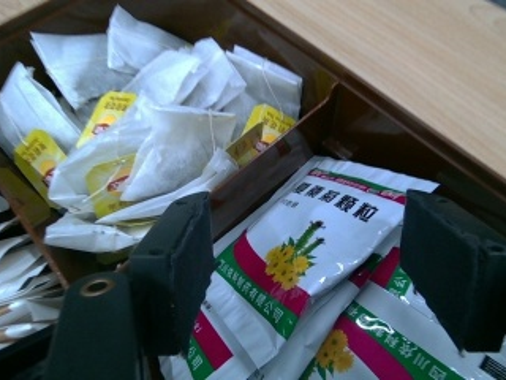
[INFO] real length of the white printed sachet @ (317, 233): 8 cm
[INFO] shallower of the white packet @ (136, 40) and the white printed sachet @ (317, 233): The white printed sachet
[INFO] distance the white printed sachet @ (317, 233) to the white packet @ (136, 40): 14 cm
